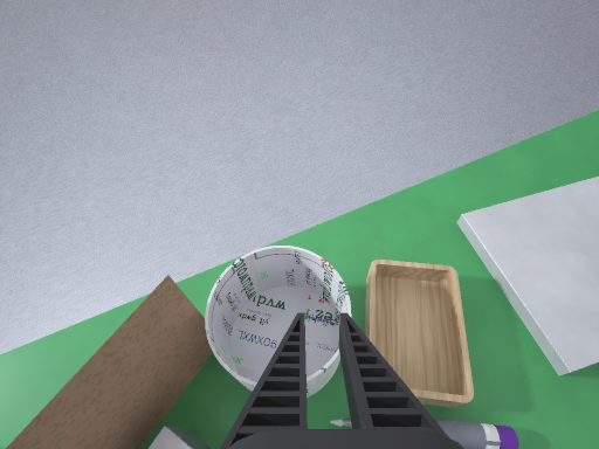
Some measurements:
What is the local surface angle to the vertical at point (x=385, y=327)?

90°

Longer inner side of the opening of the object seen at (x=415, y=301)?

0.086 m

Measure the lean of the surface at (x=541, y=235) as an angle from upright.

90°

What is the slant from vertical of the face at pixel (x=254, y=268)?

0°

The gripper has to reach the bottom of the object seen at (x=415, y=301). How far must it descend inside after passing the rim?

0.022 m

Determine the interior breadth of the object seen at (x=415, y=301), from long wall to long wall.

0.057 m

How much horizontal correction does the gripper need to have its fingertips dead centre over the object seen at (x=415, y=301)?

0.075 m

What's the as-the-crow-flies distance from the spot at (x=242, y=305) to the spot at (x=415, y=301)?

0.137 m

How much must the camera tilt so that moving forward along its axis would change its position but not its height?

56°

